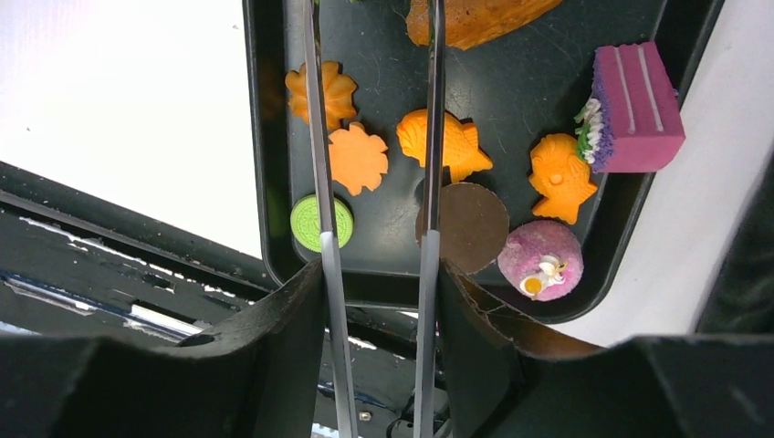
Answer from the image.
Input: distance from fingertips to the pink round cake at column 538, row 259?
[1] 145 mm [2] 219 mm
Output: 1
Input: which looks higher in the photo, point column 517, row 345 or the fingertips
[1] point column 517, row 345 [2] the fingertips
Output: 2
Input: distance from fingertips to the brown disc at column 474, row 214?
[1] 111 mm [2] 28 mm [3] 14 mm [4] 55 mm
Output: 1
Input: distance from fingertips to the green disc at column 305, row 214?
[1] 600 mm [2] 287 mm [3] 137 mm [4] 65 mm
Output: 3
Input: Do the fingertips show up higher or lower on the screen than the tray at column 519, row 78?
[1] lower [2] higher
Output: 1
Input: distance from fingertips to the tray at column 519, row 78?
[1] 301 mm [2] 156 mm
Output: 2
